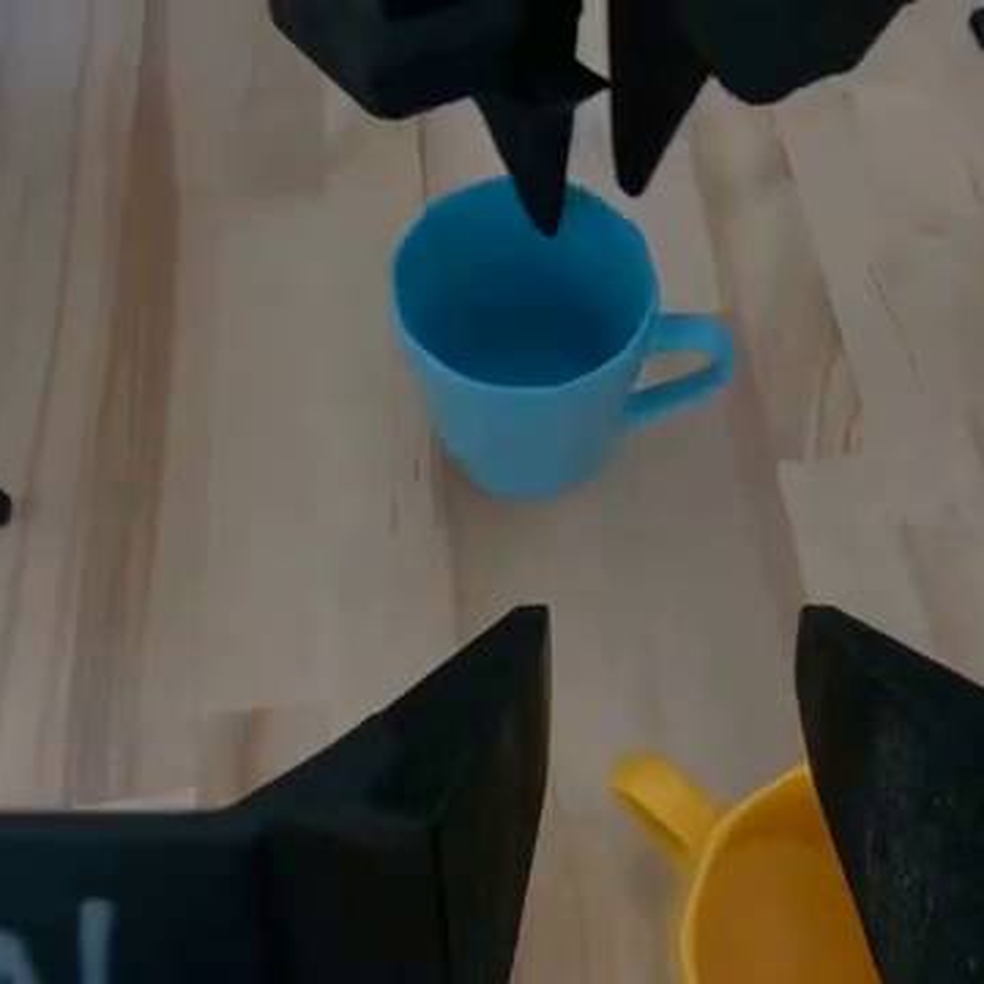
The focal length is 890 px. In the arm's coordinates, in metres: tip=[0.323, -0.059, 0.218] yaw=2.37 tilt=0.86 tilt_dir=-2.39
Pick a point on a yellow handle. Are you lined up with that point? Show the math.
Yellow handle: at (665, 802)
Going straight down, the gripper lands at: (605, 875)
Error right in the image: about 0.013 m
Error up in the image: about 0.010 m
Image right, in the arm's axes = (cos(yaw), sin(yaw)) = (cos(2.37), sin(2.37)) = (-0.717, 0.697)
Image up, in the arm's axes = (-sin(yaw), cos(yaw)) = (-0.697, -0.717)
Move = error right * image right + error up * image up = 0.013 * (-0.717, 0.697) + 0.010 * (-0.697, -0.717) = (-0.016, 0.002) m
Goal = tip + move = (0.323, -0.059) + (-0.016, 0.002) = (0.307, -0.057) m
Distance to move = sqrt((-0.016)^2 + 0.002^2) = 0.016 m
Lined up (within 0.02 m)? 0.016 < 0.02, so yes
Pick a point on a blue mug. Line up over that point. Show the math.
Blue mug: at (531, 323)
Going straight down, the gripper lands at: (605, 875)
Error right in the image: about -0.032 m
Error up in the image: about 0.203 m
Image right, in the arm's axes = (cos(yaw), sin(yaw)) = (cos(2.37), sin(2.37)) = (-0.717, 0.697)
Image up, in the arm's axes = (-sin(yaw), cos(yaw)) = (-0.697, -0.717)
Move = error right * image right + error up * image up = -0.032 * (-0.717, 0.697) + 0.203 * (-0.697, -0.717) = (-0.119, -0.168) m
Goal = tip + move = (0.323, -0.059) + (-0.119, -0.168) = (0.204, -0.227) m
Distance to move = sqrt((-0.119)^2 + (-0.168)^2) = 0.206 m
Lined up already (within 0.02 m)? 0.206 >= 0.02, so no
